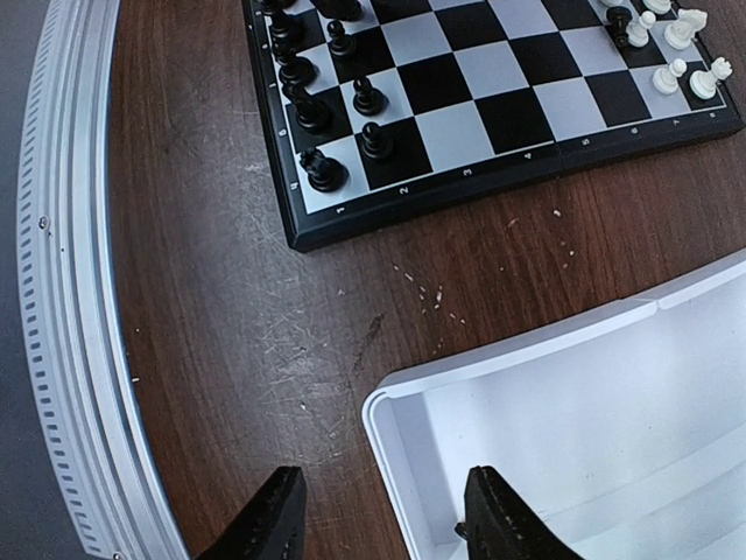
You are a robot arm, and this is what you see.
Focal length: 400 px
The gap from the gripper tips to the white tray seen at column 525, row 373 is around 11.5 centimeters.
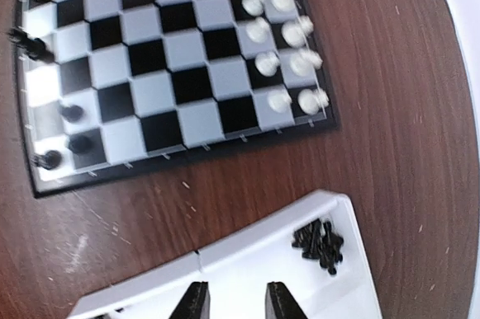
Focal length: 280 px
The gap from the gripper tips to the tray seen at column 249, row 243 is around 12.2 centimeters.
